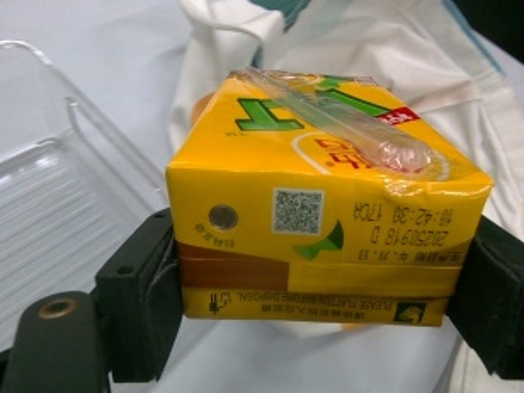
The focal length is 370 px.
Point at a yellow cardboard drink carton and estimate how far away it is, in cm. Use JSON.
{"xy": [324, 239], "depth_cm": 7.5}
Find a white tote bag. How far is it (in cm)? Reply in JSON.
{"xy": [404, 43], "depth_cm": 32.2}
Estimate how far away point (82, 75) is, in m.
0.291
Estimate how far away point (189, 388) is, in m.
0.199
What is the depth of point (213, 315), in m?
0.086
